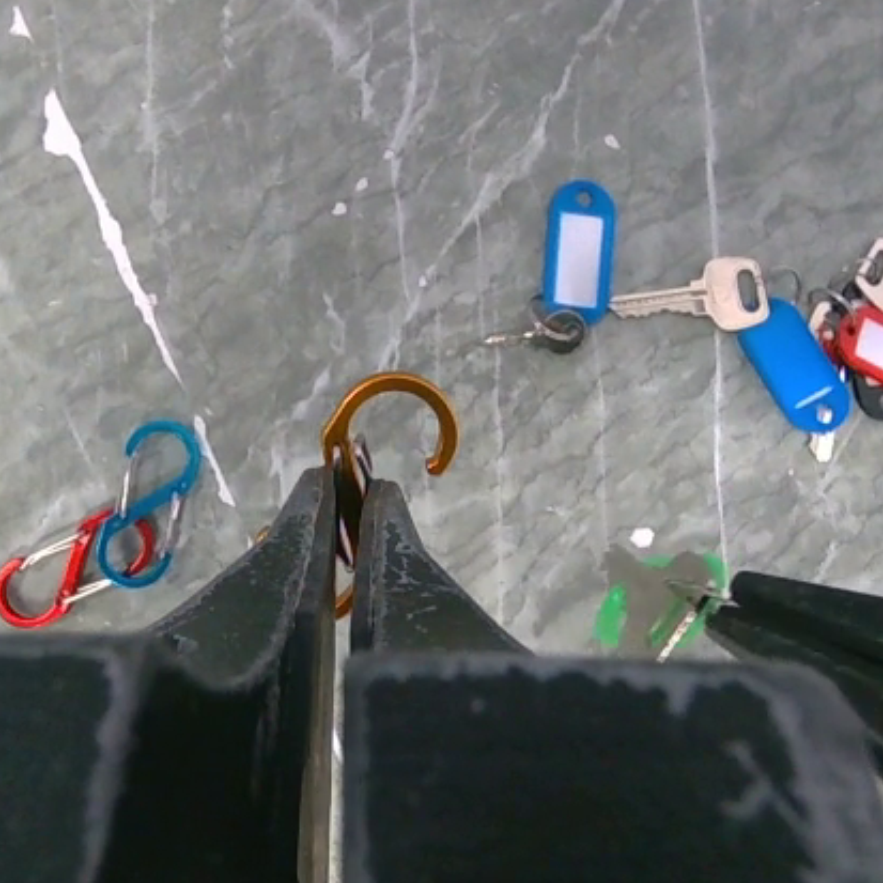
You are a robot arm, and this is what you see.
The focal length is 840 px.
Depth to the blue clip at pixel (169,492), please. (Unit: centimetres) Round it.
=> From the viewpoint of this photo, the blue clip at pixel (169,492) is 26 centimetres away.
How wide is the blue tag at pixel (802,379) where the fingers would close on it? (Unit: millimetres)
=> The width of the blue tag at pixel (802,379) is 23 millimetres.
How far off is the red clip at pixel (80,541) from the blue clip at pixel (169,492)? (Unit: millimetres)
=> The distance from the blue clip at pixel (169,492) to the red clip at pixel (80,541) is 31 millimetres.
